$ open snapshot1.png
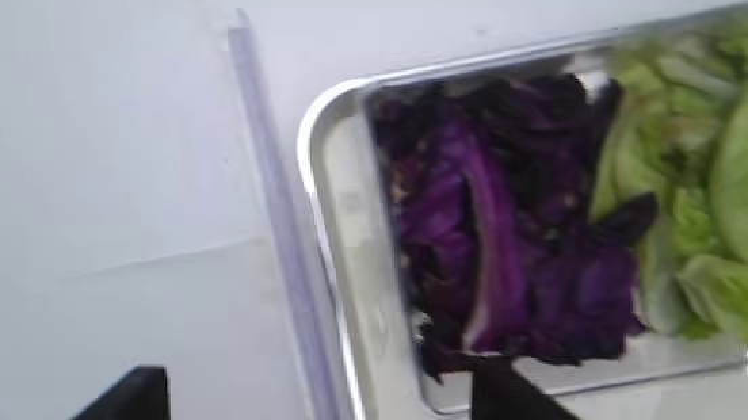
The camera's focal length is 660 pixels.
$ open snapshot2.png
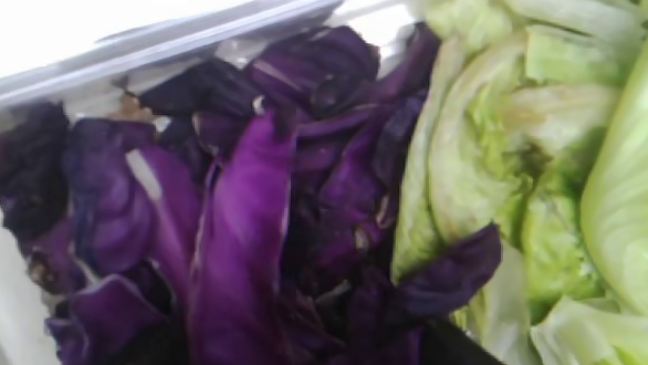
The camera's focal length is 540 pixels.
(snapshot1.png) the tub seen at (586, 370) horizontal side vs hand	right
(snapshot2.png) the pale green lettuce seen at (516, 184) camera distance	13.7 cm
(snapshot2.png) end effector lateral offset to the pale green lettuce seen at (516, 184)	5.5 cm to the right
